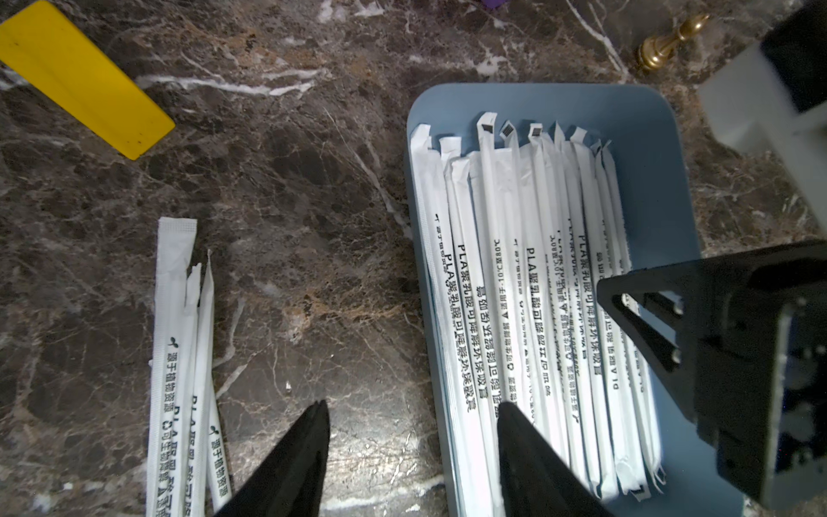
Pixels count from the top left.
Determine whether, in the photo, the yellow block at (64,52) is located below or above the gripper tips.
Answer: Above
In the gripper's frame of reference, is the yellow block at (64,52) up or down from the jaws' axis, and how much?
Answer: Up 10.3 centimetres
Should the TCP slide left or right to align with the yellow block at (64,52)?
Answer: Left
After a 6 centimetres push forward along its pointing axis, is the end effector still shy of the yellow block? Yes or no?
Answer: Yes
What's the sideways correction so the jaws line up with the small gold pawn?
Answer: Right 20.3 centimetres
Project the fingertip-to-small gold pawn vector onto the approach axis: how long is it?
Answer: 21.4 centimetres
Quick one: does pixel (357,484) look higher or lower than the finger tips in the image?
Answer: Lower
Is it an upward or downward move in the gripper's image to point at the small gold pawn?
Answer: Up
